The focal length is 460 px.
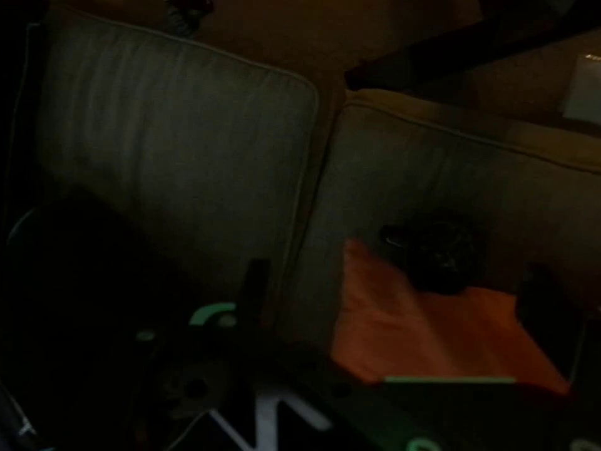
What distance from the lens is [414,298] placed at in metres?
0.49

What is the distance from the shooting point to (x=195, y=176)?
0.68 meters

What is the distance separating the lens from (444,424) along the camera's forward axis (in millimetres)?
83

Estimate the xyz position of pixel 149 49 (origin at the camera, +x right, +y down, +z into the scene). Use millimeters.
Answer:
(-225, -262, 689)

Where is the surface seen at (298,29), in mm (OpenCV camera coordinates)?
(-5, -448, 1055)

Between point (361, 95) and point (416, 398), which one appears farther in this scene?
point (361, 95)

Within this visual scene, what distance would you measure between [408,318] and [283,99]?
1.071 ft

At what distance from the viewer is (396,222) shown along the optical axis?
2.000 feet

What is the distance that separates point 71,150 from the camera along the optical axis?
0.75 meters

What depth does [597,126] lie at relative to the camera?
2.941 ft

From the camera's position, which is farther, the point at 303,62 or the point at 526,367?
the point at 303,62

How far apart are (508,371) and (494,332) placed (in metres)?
0.05

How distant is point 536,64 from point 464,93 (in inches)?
5.67

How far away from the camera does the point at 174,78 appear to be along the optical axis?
66.9 cm

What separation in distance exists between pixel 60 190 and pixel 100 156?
9.8 cm

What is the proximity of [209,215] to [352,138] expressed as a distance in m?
0.24

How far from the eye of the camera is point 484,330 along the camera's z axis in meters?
0.47

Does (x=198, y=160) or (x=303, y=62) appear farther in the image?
(x=303, y=62)

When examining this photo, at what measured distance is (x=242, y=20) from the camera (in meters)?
1.09

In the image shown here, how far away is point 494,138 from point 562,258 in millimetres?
167

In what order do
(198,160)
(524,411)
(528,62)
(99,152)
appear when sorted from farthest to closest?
(528,62), (99,152), (198,160), (524,411)

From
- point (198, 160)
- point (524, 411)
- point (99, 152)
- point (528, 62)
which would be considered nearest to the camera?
point (524, 411)

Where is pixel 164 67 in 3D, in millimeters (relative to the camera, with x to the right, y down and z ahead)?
(-199, -230, 676)
